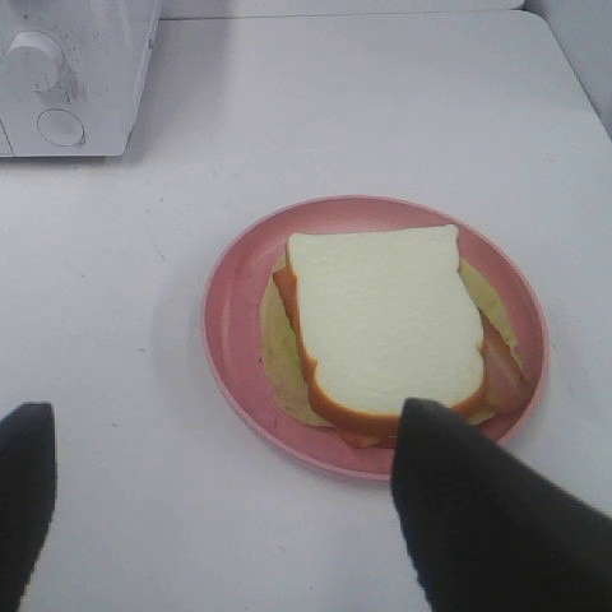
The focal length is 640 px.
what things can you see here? a sandwich, a pink plate, a white table, a silvery-grey thing with a knob, and dark gripper fingers
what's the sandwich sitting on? the sandwich is on a round pink plate.
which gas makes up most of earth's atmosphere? nitrogen
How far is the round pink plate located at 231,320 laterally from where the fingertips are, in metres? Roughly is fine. right: 0.01
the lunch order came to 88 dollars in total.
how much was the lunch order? 88 dollars
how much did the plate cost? can't tell from the photo
